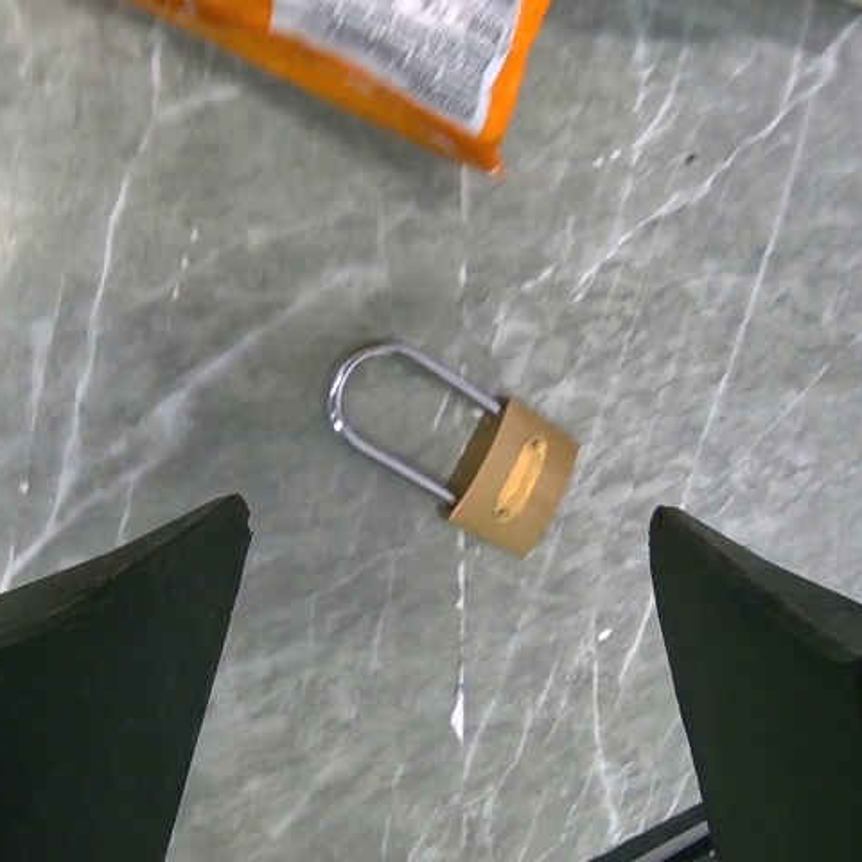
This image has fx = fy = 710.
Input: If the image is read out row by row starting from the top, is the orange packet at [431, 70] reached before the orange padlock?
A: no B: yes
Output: B
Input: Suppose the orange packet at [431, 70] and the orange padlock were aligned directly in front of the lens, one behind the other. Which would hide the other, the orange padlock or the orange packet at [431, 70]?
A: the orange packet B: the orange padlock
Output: A
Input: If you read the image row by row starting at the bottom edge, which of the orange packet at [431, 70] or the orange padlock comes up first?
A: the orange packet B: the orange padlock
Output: B
